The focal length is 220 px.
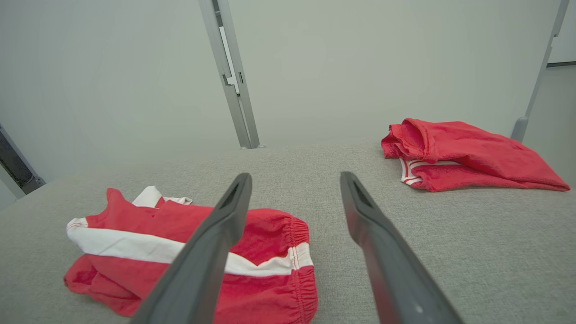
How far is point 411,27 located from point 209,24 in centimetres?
59.1

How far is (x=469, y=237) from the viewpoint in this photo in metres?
0.22

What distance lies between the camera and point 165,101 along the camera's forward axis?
0.78 m

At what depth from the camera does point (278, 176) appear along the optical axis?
14.63 inches

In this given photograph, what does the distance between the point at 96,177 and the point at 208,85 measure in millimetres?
416

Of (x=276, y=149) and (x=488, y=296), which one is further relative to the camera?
(x=276, y=149)

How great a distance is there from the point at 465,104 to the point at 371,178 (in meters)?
0.65

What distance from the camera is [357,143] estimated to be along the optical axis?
449 mm

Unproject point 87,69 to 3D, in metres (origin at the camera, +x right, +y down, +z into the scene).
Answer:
(-0.680, -0.311, 0.730)

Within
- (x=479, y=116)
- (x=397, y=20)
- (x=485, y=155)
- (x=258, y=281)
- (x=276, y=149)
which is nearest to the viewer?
(x=258, y=281)

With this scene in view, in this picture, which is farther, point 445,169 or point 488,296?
point 445,169

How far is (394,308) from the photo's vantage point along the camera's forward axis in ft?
0.19

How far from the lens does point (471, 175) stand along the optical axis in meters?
0.29

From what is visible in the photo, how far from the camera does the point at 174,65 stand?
71.5cm

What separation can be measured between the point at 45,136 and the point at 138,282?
1.10m

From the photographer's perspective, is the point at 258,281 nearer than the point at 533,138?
Yes

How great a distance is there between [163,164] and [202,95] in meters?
0.35

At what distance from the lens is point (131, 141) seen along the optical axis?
0.85 m

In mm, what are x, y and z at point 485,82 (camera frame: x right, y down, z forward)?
(635, -253, 687)

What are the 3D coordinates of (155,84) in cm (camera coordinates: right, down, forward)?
(-44.6, -26.0, 74.5)

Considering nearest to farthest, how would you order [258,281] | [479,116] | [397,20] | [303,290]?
[303,290] → [258,281] → [397,20] → [479,116]

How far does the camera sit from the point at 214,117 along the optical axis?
0.79 m

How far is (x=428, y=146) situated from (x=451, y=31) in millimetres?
559
